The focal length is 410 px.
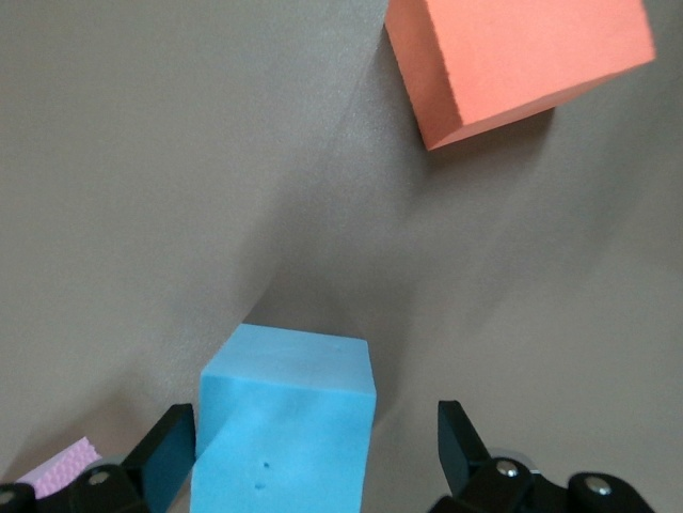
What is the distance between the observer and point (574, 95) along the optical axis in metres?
0.15

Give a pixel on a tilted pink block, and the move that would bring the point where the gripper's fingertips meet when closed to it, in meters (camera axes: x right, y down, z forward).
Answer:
[59, 465], offset (-0.119, 0.035, 0.023)

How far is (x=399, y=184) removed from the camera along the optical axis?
190mm

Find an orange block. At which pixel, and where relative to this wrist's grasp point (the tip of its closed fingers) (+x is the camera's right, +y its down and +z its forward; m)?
[511, 64], offset (0.063, -0.120, -0.037)

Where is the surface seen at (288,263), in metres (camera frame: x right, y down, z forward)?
(-0.026, 0.002, 0.195)

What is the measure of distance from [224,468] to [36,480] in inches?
4.00

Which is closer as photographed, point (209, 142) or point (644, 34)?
point (644, 34)

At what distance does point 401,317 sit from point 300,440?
0.08 metres

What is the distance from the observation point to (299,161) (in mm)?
189

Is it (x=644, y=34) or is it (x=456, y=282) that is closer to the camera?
(x=644, y=34)

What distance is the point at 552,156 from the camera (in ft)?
0.62

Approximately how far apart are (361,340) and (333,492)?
2.72 inches

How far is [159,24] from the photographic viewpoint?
182mm

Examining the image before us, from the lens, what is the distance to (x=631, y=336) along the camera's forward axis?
0.20 meters

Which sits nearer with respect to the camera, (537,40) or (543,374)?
(537,40)

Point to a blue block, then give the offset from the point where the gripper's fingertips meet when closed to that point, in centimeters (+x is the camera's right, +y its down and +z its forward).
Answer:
(287, 417), offset (-0.8, -0.6, -2.4)

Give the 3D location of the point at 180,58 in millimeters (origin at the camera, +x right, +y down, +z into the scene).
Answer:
(-73, -90, 184)

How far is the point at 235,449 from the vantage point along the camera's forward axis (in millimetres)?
141

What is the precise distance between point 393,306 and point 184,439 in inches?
4.10

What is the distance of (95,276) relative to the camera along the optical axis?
19.6 centimetres
